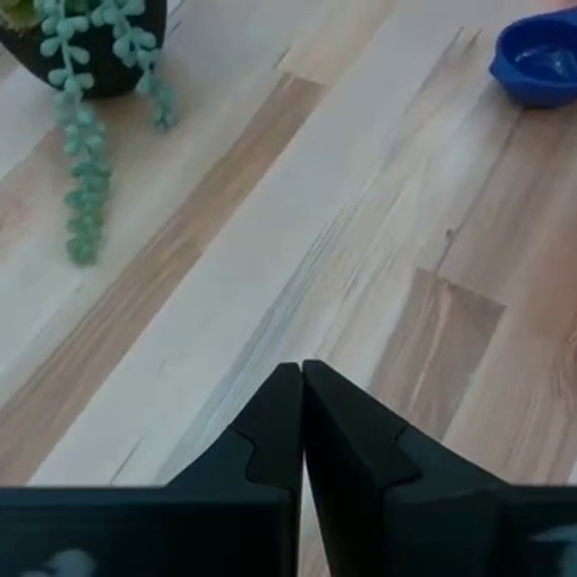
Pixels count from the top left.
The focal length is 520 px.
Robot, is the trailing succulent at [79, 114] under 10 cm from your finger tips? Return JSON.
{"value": false}
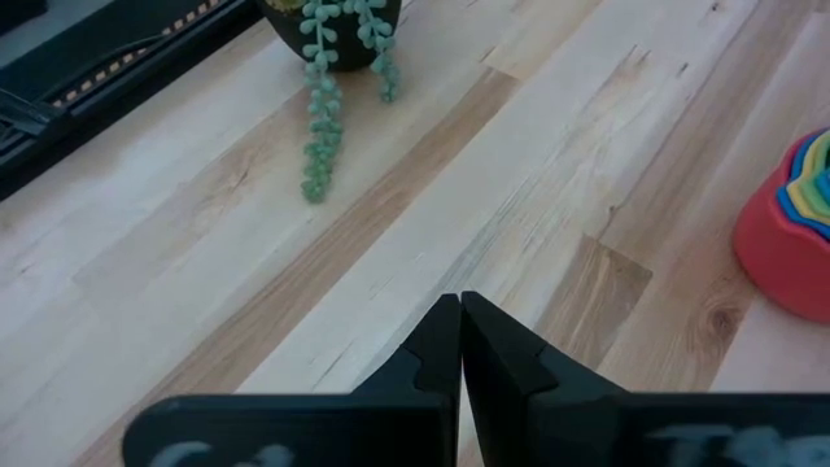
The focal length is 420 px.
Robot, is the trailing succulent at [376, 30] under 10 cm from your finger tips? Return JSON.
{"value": false}
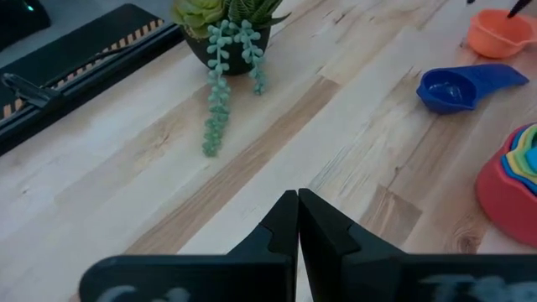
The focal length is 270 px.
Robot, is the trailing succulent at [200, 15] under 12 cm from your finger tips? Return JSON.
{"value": false}
